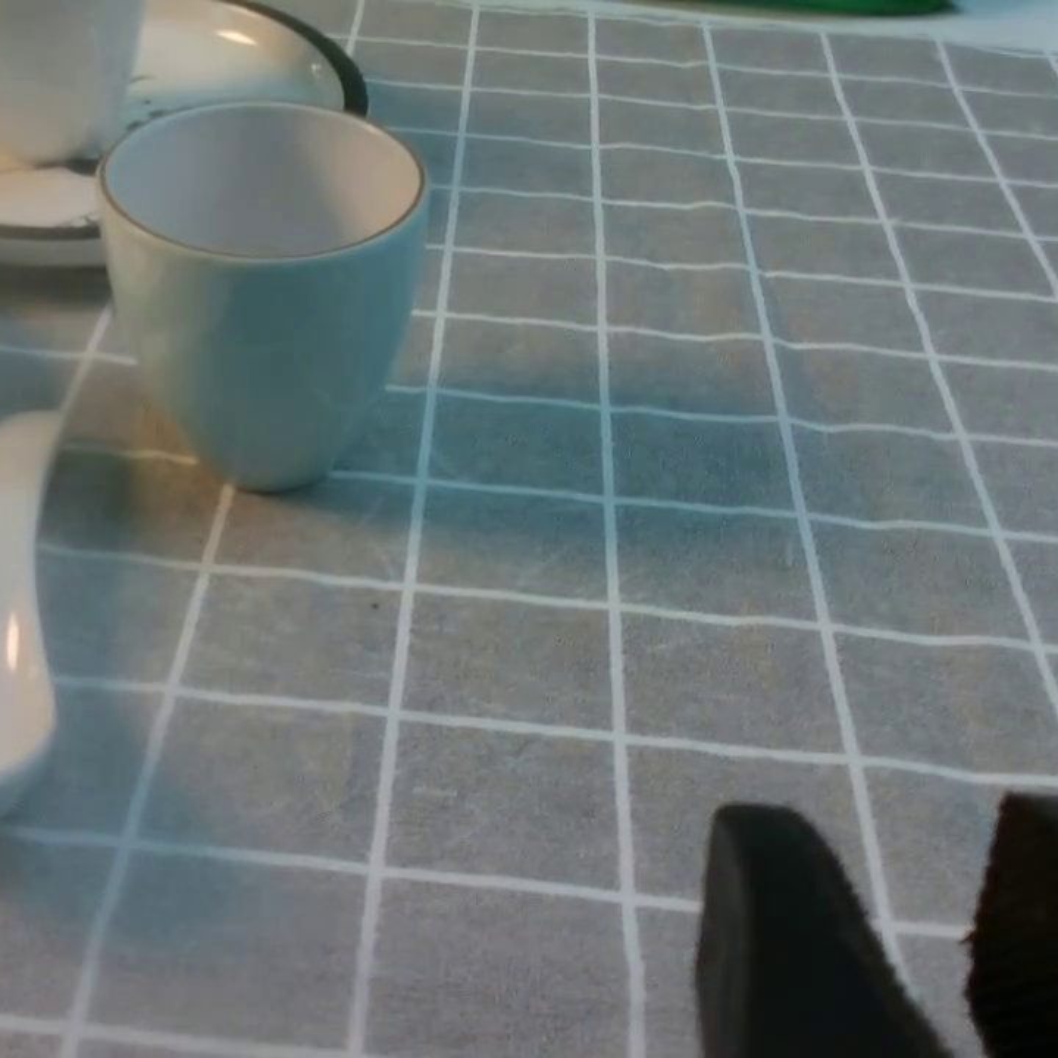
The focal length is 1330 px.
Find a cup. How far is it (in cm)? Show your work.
Pixel: (260, 193)
Opposite edges: (263, 102), (263, 491)
Span in the image = 491 - 102 = 389 px
Real span ≈ 9.5 cm
Depth = focal length × real span / span in the image = 1330 × 9.5 / 389 = 32.5 cm
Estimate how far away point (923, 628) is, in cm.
31.6
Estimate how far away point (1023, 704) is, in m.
0.300
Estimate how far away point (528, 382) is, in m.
0.379
